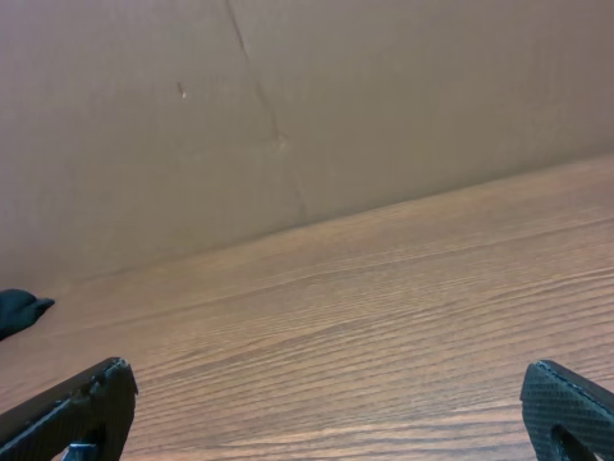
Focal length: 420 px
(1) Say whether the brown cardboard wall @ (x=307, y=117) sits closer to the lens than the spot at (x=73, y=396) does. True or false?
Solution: False.
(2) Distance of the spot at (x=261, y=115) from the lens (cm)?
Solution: Around 57.9 centimeters.
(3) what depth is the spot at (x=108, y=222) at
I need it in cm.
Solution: Around 67.7 centimeters.
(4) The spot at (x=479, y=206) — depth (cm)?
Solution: Around 53.1 centimeters.
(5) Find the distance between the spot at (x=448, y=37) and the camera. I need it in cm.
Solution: Around 51.5 centimeters.
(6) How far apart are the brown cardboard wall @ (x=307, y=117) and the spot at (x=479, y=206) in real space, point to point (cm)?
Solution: Around 26.1 centimeters.
